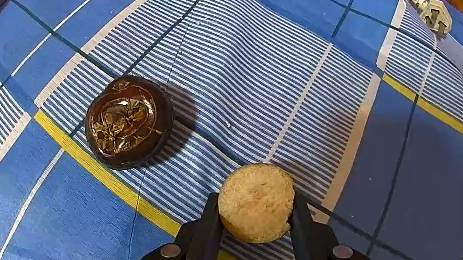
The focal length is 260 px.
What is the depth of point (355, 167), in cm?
14.5
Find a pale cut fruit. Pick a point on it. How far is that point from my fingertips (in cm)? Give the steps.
Where the fingertips would meet: pixel (257, 204), depth ~ 12.9 cm
Pale cut fruit: pixel (255, 198), depth ~ 10.3 cm
Forward = object depth - fingertip depth = 10.3 - 12.9 = -2.6 cm
Right of the fingertips ~ -0.1 cm
Down from the fingertips ~ -1.0 cm
Straight-line distance = sqrt(forward**2 + right**2 + down**2) = sqrt((-2.6)**2 + (-0.1)**2 + (-1.0)**2) = 2.8 cm
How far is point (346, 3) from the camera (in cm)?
19.5
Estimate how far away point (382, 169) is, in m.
0.148
